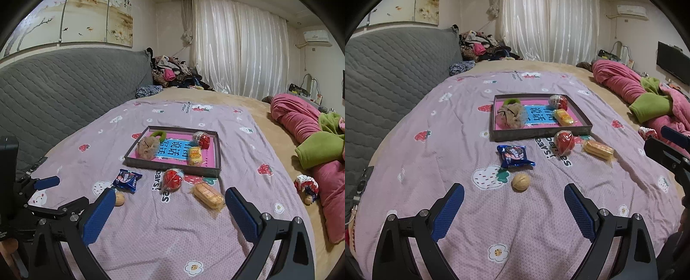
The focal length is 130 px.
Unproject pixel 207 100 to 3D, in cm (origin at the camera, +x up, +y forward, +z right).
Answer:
(44.6, 109.3, 32.4)

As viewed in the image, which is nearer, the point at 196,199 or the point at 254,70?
the point at 196,199

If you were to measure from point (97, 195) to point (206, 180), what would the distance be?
30.6 centimetres

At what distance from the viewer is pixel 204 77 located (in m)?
2.226

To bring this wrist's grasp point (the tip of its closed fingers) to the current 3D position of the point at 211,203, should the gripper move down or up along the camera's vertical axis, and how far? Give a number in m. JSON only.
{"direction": "down", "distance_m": 0.078}

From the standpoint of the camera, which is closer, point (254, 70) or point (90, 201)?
point (90, 201)

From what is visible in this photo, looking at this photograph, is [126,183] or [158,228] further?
[126,183]

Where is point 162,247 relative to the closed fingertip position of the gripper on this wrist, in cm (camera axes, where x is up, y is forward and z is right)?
(-14.6, 7.1, -1.8)

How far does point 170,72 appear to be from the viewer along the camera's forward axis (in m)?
1.692

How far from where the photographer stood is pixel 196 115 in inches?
28.53

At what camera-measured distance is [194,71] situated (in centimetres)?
220.2

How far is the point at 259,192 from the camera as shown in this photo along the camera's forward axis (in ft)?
0.957

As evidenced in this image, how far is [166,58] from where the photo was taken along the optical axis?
178.3 centimetres

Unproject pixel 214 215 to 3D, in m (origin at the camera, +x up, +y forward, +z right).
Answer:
(-0.144, 0.260, 0.097)

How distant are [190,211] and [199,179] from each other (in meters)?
0.123

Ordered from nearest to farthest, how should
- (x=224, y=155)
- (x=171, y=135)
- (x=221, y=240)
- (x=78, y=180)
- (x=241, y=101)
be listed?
(x=221, y=240)
(x=78, y=180)
(x=224, y=155)
(x=171, y=135)
(x=241, y=101)

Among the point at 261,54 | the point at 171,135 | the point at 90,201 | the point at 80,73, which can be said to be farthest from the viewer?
the point at 261,54

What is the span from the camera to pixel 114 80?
0.978 m

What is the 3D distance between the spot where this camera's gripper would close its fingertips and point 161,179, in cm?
24.8

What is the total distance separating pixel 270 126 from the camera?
67.7 centimetres

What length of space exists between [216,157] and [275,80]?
297.3 cm

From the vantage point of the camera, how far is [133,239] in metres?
0.212

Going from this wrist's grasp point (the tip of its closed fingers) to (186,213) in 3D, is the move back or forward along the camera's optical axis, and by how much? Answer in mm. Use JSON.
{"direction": "forward", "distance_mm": 138}

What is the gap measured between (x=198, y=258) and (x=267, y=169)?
35.8 centimetres

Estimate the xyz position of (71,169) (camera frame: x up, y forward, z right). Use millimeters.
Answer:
(-68, 379, -363)

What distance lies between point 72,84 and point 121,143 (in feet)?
1.885

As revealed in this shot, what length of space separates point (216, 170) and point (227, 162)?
7.9cm
